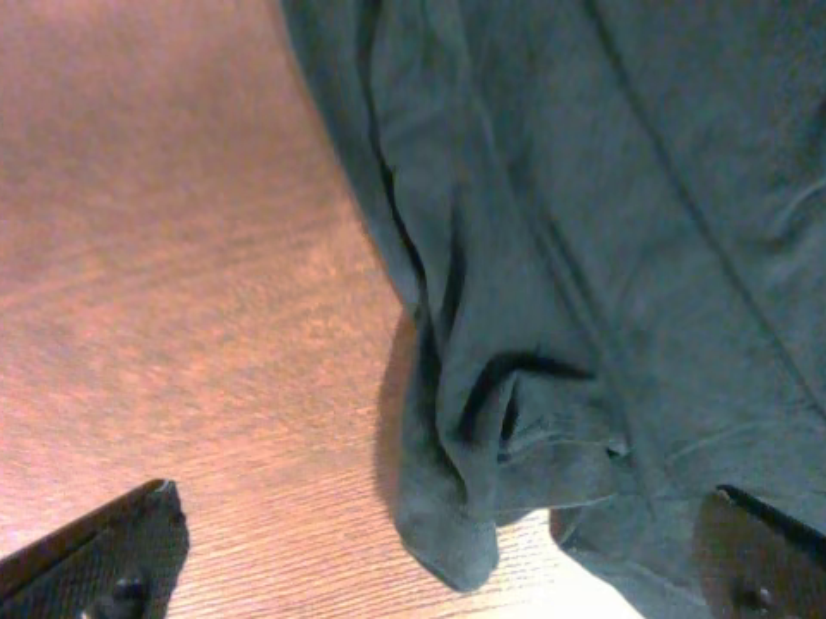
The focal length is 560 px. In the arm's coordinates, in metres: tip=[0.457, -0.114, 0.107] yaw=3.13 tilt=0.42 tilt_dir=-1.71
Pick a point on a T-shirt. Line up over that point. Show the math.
T-shirt: at (671, 181)
Going straight down, the gripper lands at: (423, 400)
Error right in the picture: about 0.094 m
Error up in the picture: about 0.082 m
Picture right, in the arm's axes = (cos(yaw), sin(yaw)) = (cos(3.13), sin(3.13)) = (-1.000, 0.012)
Picture up, in the arm's axes = (-sin(yaw), cos(yaw)) = (-0.012, -1.000)
Move = error right * picture right + error up * picture up = 0.094 * (-1.000, 0.012) + 0.082 * (-0.012, -1.000) = (-0.095, -0.081) m
New position = tip + move = (0.457, -0.114) + (-0.095, -0.081) = (0.362, -0.195) m
Length of the move = sqrt((-0.095)^2 + (-0.081)^2) = 0.125 m
Lined up before the move (within 0.02 m)? 0.125 >= 0.02, so no
